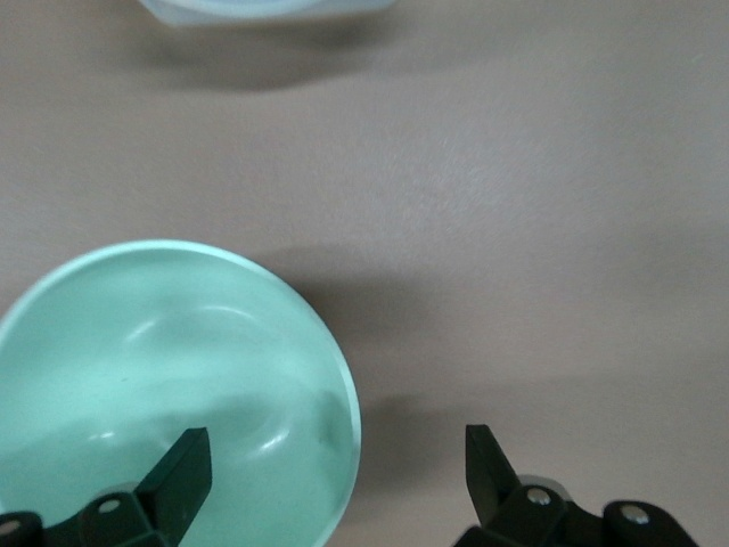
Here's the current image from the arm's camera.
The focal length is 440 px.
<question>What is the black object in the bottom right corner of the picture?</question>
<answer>It is one of the gripper's fingers.</answer>
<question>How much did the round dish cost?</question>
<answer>Can't tell from the photo.</answer>
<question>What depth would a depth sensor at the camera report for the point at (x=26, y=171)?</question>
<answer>196 mm.</answer>
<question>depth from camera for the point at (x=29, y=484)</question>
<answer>166 mm.</answer>
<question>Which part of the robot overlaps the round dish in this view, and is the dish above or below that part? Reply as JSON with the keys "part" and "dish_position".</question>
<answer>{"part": "left gripper finger", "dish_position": "below"}</answer>
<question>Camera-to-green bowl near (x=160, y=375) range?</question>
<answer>199 mm.</answer>
